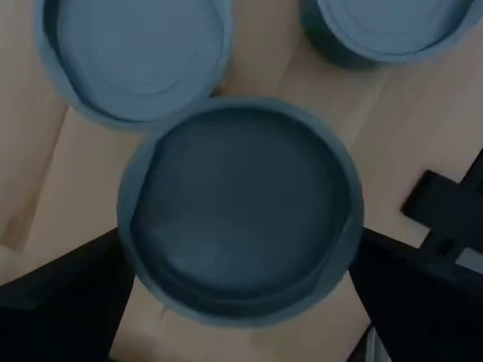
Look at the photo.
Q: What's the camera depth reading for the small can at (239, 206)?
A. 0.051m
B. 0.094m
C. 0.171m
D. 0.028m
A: B. 0.094m
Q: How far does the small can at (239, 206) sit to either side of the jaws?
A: Left by 0.003m.
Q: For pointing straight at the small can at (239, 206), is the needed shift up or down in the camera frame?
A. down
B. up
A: B. up
